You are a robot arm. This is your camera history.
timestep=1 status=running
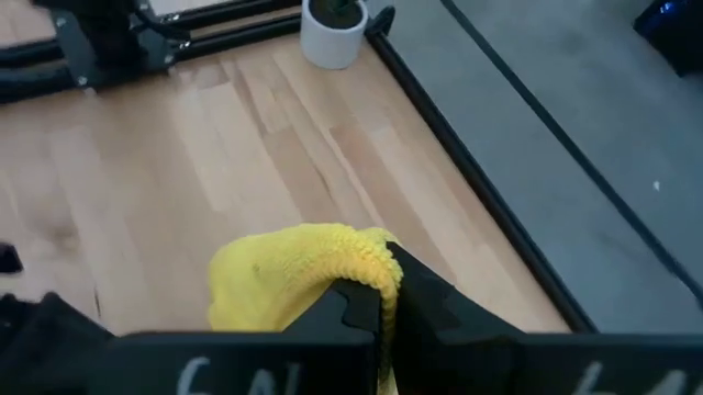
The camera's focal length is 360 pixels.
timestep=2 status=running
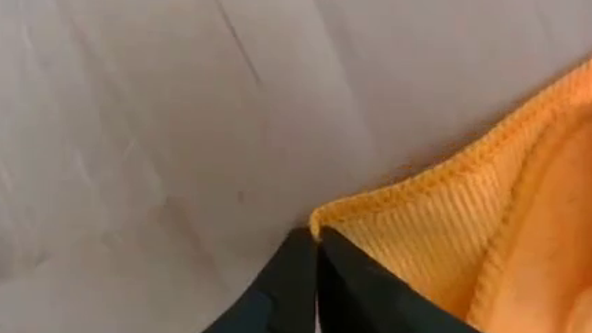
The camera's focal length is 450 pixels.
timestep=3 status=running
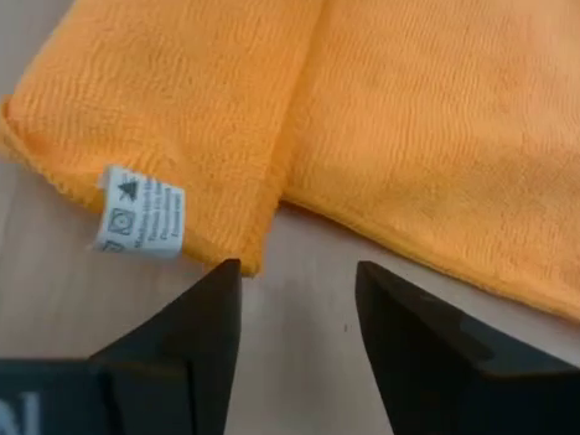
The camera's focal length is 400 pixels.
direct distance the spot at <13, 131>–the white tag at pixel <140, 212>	4 cm
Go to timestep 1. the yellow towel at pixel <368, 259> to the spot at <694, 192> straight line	244 cm
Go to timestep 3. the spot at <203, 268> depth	12 cm
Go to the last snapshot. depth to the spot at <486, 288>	15 cm
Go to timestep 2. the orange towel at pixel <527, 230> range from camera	11 cm
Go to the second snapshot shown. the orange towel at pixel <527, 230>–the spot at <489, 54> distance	4 cm
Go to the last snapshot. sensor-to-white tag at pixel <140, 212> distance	10 cm
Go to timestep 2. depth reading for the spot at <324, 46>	10 cm
